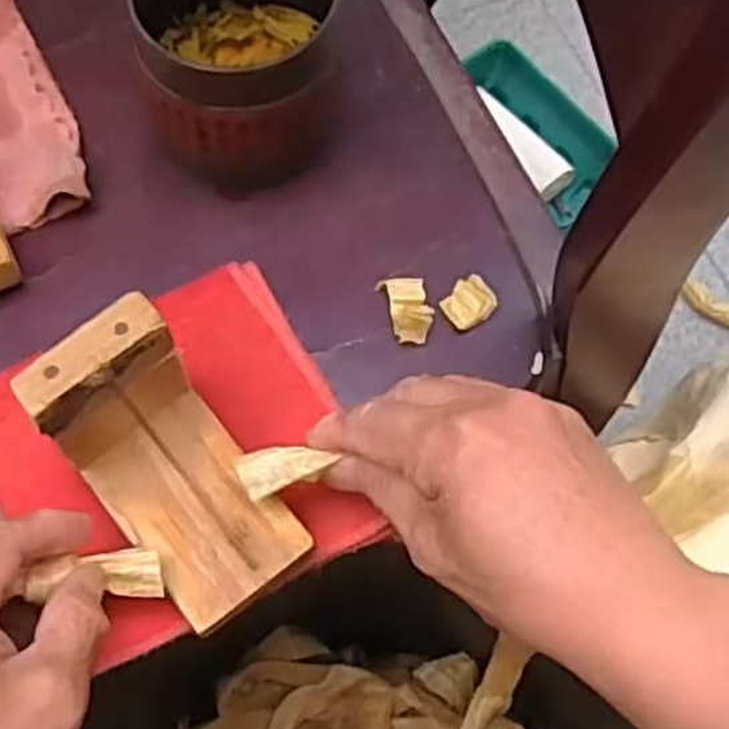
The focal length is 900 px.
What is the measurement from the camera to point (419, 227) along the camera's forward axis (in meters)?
0.454

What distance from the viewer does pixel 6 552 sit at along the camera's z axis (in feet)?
0.985

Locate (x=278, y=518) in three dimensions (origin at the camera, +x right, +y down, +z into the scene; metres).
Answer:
(-0.036, 0.064, 0.361)

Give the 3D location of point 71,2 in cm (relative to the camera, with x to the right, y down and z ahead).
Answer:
(-16.8, -20.2, 52.1)

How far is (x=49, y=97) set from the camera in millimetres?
471

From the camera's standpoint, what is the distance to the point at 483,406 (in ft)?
0.972

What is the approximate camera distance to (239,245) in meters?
0.446

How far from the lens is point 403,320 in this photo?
0.422 metres

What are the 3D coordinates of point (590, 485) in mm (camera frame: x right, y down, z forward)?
(71, 40, 291)

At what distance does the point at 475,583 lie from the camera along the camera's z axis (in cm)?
29.0

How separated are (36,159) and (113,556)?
8.54 inches

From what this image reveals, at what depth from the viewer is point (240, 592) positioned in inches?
13.72

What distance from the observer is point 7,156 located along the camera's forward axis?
0.455 meters
